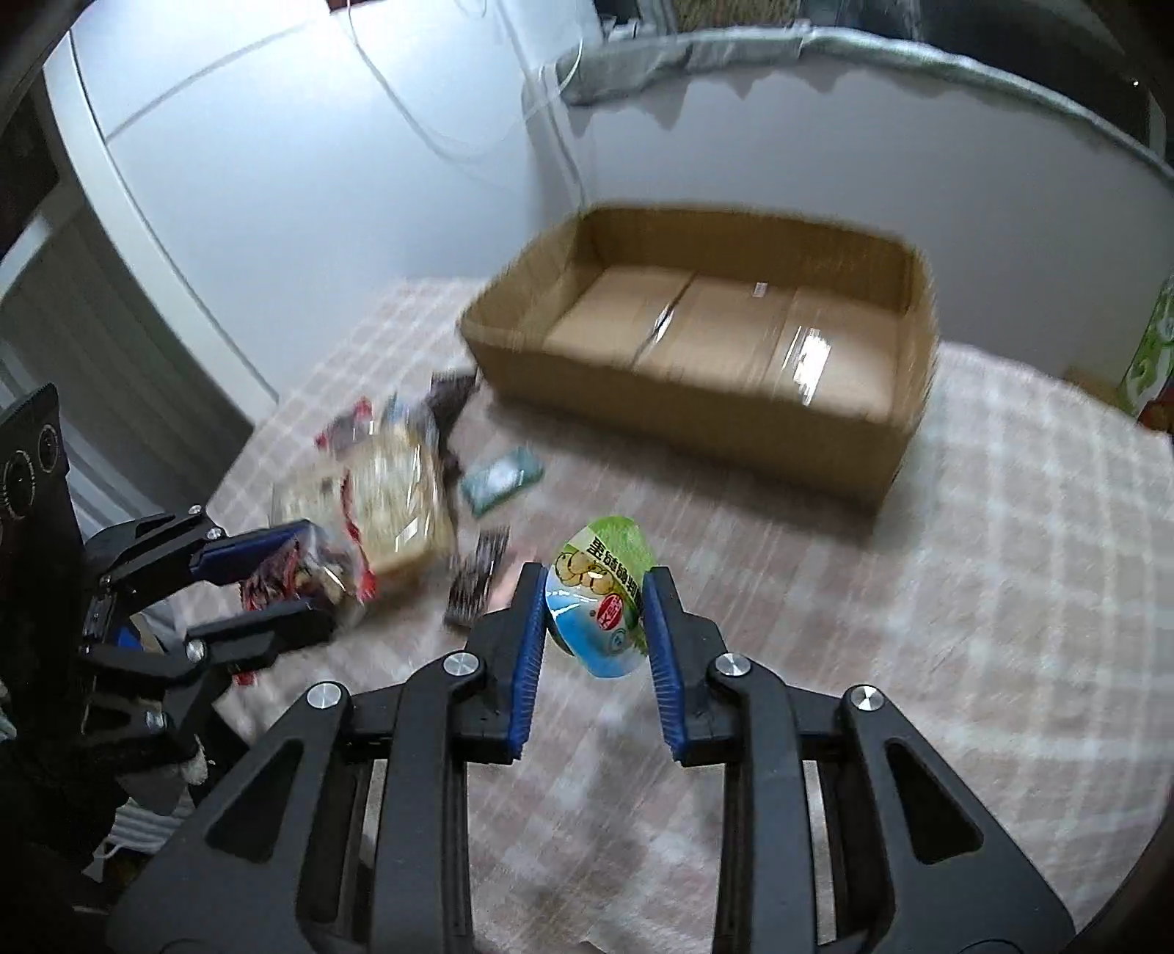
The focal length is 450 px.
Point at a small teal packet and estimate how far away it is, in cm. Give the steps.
Position in the image: (503, 478)
Edges: (464, 500), (535, 456)
Apparent span = √((535 - 464)² + (500 - 456)²) = 84 px
Real span ≈ 4.8 cm
Distance from the camera = focal length × real span / apparent span = 450 × 4.8 / 84 = 25.7 cm
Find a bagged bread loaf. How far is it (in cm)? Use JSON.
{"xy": [397, 500], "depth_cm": 20.9}
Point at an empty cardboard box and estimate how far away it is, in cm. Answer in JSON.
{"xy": [705, 353], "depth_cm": 27.1}
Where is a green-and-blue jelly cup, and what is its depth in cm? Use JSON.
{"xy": [602, 595], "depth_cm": 10.5}
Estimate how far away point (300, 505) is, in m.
0.225
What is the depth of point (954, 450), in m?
0.185
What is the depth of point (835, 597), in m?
0.167
